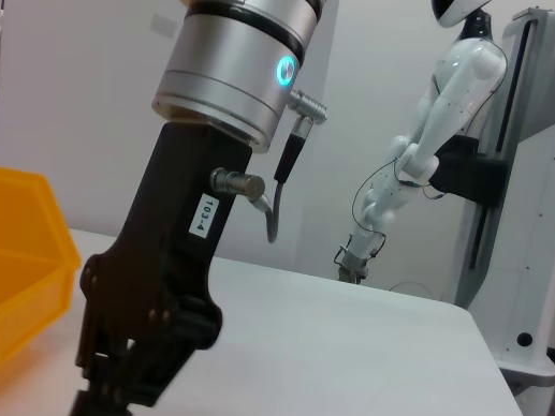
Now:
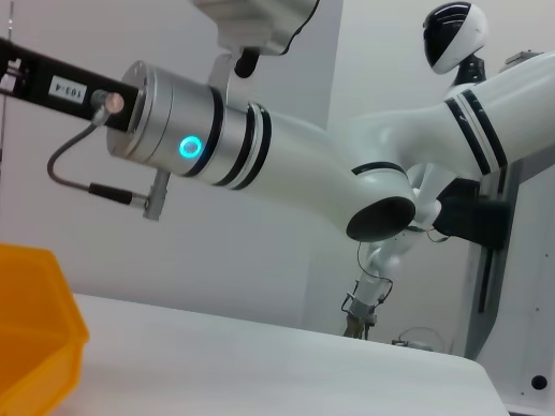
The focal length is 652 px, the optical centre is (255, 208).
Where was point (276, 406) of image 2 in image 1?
[264, 340]
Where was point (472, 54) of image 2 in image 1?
[480, 8]
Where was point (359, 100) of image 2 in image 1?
[362, 52]
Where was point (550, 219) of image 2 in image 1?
[546, 179]
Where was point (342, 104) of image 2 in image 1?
[345, 56]
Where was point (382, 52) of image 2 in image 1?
[388, 3]
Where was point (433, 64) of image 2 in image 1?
[439, 17]
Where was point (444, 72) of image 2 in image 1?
[450, 25]
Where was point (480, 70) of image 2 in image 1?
[486, 25]
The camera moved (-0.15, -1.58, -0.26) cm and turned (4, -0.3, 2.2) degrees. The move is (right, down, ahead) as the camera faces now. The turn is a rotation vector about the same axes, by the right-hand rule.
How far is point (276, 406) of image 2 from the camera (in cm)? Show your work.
In image 1: (264, 340)
Lens distortion: small
With the camera's turn undone = (264, 340) rotated by (-4, 0.3, -2.2) degrees = (274, 388)
Disparity in y = 388 - 406 = -18 px
Pixels from centre = 388 - 208 = 180 px
Depth = (focal length × move down - pixels from centre × move ahead) / disparity = (652 × (-1.58) - 180 × (-0.26)) / (-18) = (-1030.16 - (-46.8)) / (-18) = -983.36 / (-18) = 54.6 cm
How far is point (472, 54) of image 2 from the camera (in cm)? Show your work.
In image 1: (480, 8)
Lens distortion: small
With the camera's turn undone = (480, 8) rotated by (-4, 0.3, -2.2) degrees = (473, 48)
Disparity in y = 48 - 54 = -6 px, too small to triangulate
Depth by eye ≈ 196.6 cm
